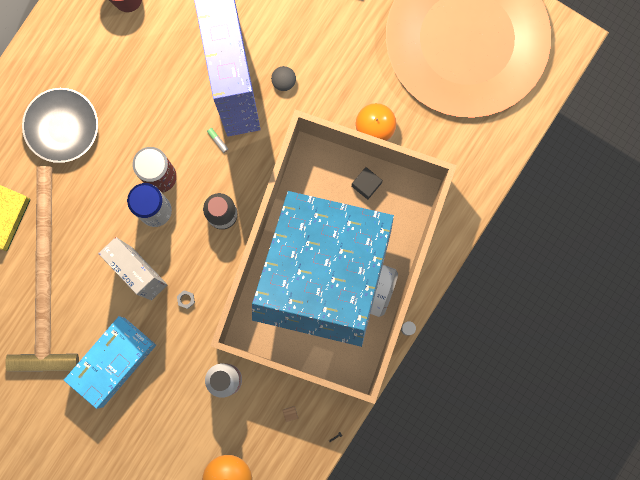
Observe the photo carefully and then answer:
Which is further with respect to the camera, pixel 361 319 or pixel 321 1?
pixel 321 1

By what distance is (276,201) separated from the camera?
2.030m

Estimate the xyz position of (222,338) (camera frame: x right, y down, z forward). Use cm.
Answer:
(-15.0, 15.2, 195.0)

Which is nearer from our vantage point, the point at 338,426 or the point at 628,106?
the point at 338,426

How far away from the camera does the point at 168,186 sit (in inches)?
78.75

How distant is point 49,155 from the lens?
6.636 feet

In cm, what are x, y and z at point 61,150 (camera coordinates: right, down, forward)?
(-41.5, -14.4, 203.3)

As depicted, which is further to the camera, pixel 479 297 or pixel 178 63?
pixel 479 297

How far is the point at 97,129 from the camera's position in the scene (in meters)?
2.015

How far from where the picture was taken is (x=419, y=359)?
9.453 ft

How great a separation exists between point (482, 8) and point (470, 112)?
0.176 m

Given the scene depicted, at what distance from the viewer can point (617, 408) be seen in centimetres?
287.3

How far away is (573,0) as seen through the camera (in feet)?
9.726

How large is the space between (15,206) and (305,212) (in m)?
0.462

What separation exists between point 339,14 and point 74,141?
1.560ft

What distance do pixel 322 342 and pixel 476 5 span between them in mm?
601

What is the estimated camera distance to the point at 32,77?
2.051m
